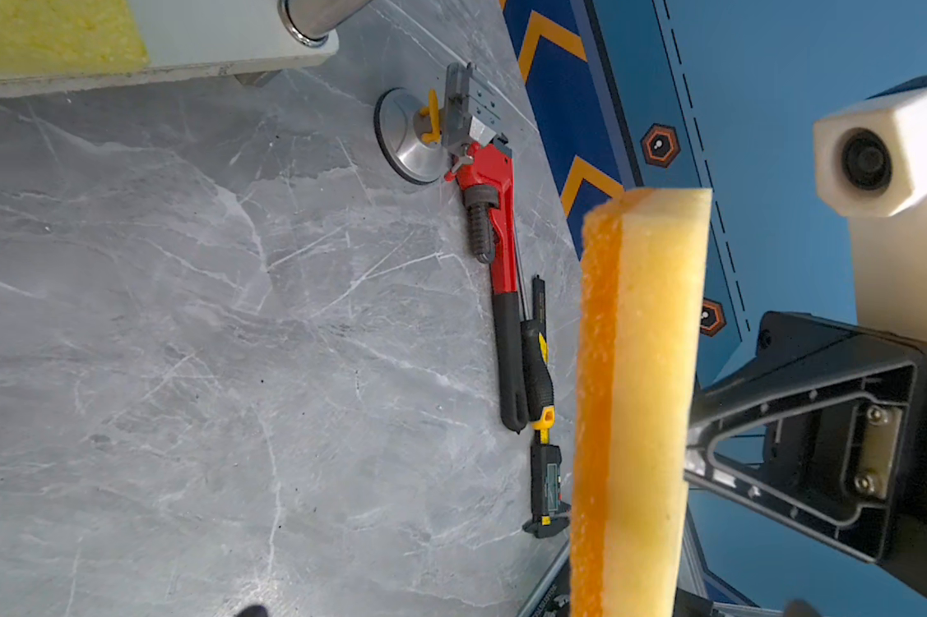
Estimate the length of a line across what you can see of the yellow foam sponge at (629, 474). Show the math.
True size: about 2.1 cm
Edges: (574, 471), (683, 477)
Size in pixels = sqrt((683 - 574)^2 + (477 - 471)^2) = 109 px
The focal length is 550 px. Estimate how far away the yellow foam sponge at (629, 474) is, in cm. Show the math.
Depth = focal length * true size / size in pixels = 550 * 2.1 / 109 = 10.6 cm
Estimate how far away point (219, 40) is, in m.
0.275
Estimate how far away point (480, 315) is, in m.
0.500
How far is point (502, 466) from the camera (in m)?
0.493
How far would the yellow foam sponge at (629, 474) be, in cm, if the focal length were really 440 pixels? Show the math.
Depth = focal length * true size / size in pixels = 440 * 2.1 / 109 = 8.5 cm
